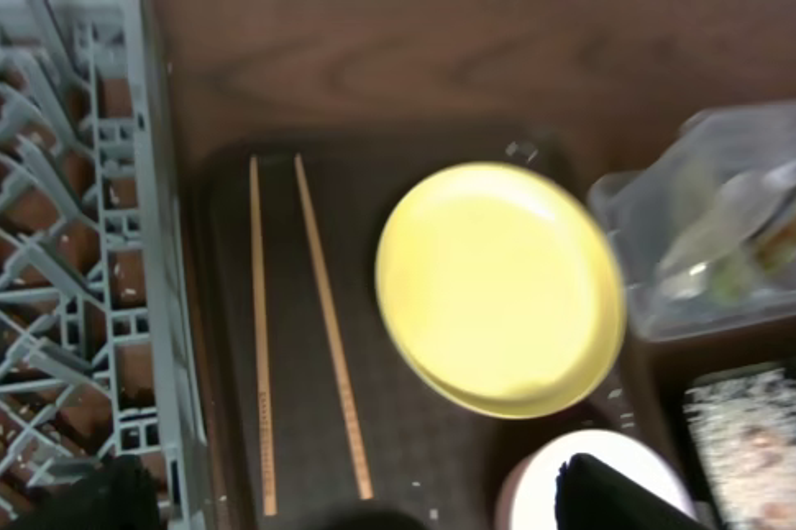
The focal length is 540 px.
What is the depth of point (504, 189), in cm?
40.6
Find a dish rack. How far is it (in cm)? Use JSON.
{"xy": [0, 181], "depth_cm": 33.3}
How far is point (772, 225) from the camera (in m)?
0.404
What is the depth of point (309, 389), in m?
0.342
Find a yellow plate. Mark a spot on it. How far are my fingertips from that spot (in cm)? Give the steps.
Where the fingertips would meet: at (343, 484), depth ≈ 9.5 cm
Yellow plate: at (499, 284), depth ≈ 39.0 cm
Forward = object depth - fingertip depth = 39.0 - 9.5 = 29.5 cm
Right of the fingertips ≈ 11.1 cm
Down from the fingertips ≈ -4.2 cm
Distance = √(forward² + right² + down²) = √(29.5² + 11.1² + (-4.2)²) = 31.8 cm
